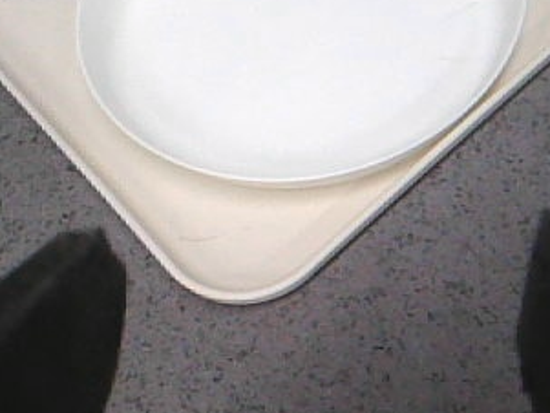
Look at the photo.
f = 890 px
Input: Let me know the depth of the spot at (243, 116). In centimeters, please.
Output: I'd estimate 35.0 centimeters.
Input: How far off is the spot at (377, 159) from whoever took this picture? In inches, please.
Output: The depth is 12.5 inches.
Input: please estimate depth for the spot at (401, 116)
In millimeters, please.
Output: 337 millimeters, roughly.
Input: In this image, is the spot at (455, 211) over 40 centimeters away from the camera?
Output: no
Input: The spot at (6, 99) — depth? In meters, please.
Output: Roughly 0.381 meters.
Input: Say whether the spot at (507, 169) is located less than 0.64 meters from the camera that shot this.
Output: yes
